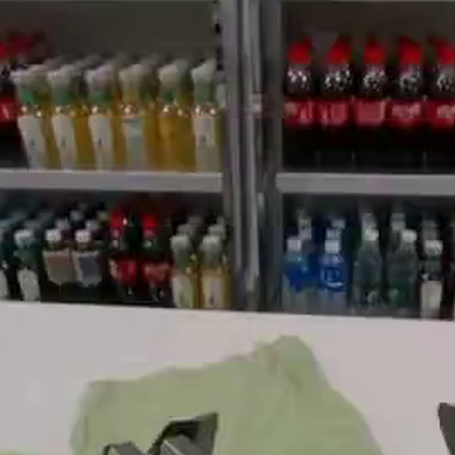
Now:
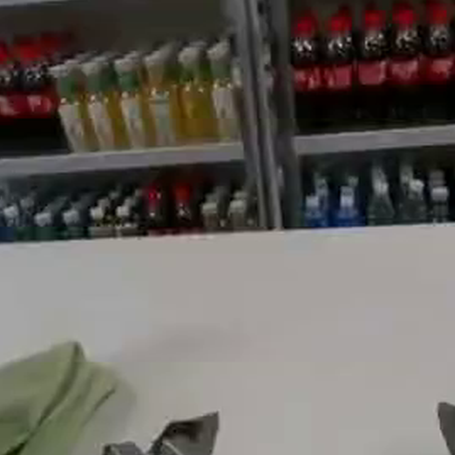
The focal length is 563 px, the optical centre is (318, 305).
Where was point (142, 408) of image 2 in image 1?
out of view
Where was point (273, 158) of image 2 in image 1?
[254, 194]
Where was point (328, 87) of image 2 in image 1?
[322, 123]
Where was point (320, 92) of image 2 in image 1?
[312, 127]
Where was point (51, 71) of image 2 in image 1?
[12, 76]
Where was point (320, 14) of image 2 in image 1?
[318, 42]
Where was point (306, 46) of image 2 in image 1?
[301, 76]
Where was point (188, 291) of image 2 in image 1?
[130, 400]
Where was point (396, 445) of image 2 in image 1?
out of view
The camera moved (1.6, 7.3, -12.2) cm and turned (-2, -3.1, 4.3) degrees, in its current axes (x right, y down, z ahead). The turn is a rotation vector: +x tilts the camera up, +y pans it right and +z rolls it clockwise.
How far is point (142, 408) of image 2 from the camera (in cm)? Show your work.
Same point in image 1: out of view, so can't triangulate
Estimated depth ≈ 37.4 cm
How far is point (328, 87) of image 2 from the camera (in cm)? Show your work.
Same point in image 1: (322, 123)
Lens distortion: small
With the camera's turn undone = (322, 123) rotated by (2, 3.1, -4.3) degrees = (338, 100)
Parallax in y = 100 - 87 = 13 px
Pixels from centre = 100 - 305 = -205 px
Depth = (focal length · move down - pixels from centre · move ahead) / parallax = (563 · 7.3 - (-205) · (-12.2)) / 13 = (4109.9 - 2501) / 13 = 1608.9 / 13 = 123.8 cm
